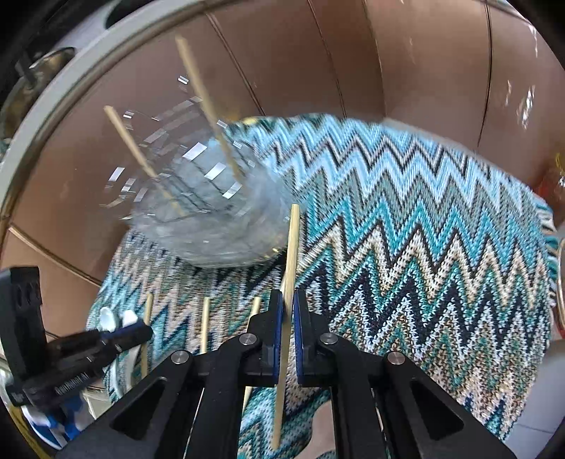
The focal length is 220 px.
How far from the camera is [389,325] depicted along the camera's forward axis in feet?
0.475

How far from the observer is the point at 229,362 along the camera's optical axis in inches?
2.52

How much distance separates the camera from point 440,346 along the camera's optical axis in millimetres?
119

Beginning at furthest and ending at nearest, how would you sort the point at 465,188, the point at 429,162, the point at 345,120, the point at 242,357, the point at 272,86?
1. the point at 272,86
2. the point at 345,120
3. the point at 429,162
4. the point at 465,188
5. the point at 242,357

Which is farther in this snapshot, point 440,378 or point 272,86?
point 272,86

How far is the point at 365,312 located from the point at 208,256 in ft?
0.491

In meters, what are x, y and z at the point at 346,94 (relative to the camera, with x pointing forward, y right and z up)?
(0.587, 0.195, 0.488)

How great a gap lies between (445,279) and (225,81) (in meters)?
0.487

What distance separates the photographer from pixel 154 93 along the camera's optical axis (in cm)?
26.6

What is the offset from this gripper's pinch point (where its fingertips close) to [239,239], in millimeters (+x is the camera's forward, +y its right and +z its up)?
(42, -39, 37)

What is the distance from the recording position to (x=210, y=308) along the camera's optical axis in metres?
0.206

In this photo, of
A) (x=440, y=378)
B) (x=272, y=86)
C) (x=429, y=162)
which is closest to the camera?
(x=440, y=378)

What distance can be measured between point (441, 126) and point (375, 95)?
30.2 cm

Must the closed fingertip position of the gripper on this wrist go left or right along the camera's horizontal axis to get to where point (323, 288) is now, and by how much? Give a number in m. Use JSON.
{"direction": "right", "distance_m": 0.030}

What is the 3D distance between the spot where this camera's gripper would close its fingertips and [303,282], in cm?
6.0

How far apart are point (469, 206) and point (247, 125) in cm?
37.1

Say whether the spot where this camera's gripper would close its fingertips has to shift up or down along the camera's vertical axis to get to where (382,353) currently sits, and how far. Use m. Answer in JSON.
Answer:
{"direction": "down", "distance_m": 0.048}

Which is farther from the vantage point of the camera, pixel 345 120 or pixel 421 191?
pixel 345 120

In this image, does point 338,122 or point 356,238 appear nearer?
point 356,238

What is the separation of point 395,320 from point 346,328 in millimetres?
39

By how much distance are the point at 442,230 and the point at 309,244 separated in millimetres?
129

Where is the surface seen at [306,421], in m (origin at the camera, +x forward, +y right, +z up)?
(0.126, 0.015, -0.141)

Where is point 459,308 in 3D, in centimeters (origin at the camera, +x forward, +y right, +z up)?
(12.7, 13.7, -5.4)

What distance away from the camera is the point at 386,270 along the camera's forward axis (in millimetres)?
167

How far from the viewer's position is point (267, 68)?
0.383 metres

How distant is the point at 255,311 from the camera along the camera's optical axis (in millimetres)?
186

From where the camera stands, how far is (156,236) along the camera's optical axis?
0.169m
